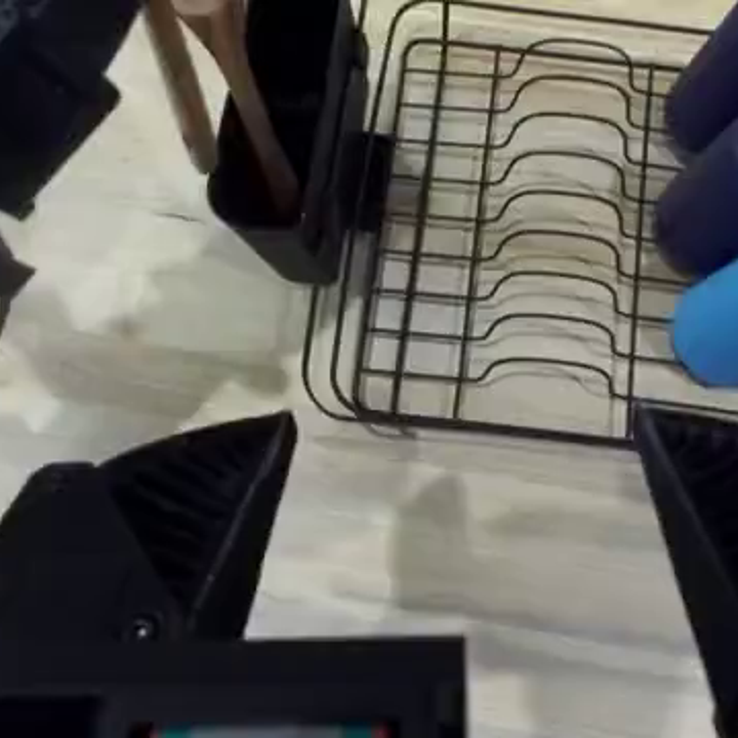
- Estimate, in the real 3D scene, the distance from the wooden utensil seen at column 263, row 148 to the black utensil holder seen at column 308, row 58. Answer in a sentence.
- The black utensil holder seen at column 308, row 58 lies at a distance from the wooden utensil seen at column 263, row 148 of about 9.7 cm.
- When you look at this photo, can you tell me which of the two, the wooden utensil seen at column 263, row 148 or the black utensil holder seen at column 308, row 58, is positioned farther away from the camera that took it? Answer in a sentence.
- Depth comparison of the wooden utensil seen at column 263, row 148 and the black utensil holder seen at column 308, row 58: the farther is the black utensil holder.
